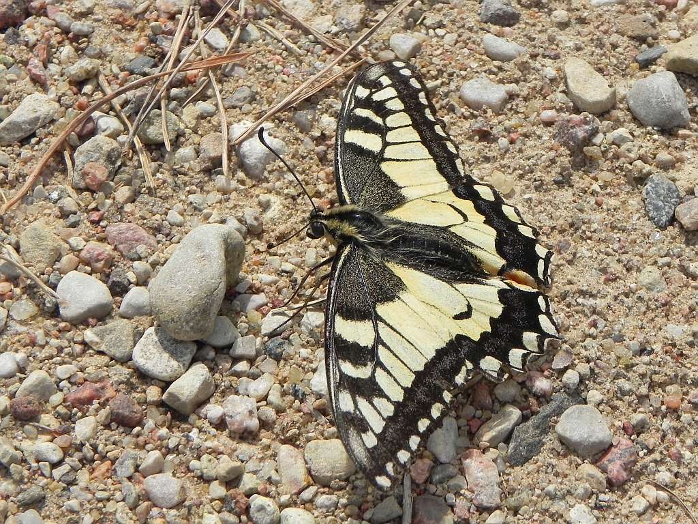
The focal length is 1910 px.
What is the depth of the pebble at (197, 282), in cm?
28.6
